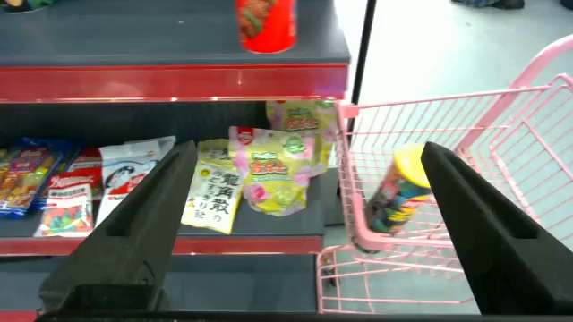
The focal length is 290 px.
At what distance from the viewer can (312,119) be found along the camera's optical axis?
2.191ft

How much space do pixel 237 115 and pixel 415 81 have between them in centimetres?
168.3

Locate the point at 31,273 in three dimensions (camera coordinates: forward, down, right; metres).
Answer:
(0.991, 0.374, -0.851)

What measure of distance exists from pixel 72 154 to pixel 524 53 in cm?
296.2

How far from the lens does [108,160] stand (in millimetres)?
721

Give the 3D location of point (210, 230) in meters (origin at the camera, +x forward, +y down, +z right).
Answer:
(0.644, 0.150, -0.162)

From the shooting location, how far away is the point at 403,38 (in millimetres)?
2386

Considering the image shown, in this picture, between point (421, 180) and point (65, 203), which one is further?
point (65, 203)

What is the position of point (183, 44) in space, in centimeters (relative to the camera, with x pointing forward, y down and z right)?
(35.5, -14.3, -12.3)

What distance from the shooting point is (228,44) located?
0.350 metres

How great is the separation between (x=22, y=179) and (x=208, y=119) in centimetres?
47.0

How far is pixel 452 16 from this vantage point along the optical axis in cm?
264.4

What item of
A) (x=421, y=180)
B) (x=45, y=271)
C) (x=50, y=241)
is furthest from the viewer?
(x=45, y=271)

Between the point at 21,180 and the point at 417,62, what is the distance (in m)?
2.324

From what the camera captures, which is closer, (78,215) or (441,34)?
(78,215)

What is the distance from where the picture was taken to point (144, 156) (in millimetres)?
732

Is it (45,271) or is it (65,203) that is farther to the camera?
(45,271)

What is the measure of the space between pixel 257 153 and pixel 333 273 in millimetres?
613

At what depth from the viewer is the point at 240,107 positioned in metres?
0.730

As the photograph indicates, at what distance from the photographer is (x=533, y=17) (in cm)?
263.5

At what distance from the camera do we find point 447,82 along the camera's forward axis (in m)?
2.013

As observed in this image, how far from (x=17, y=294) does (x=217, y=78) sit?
44.48 inches

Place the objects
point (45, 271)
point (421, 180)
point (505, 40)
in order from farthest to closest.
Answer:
point (505, 40) → point (45, 271) → point (421, 180)
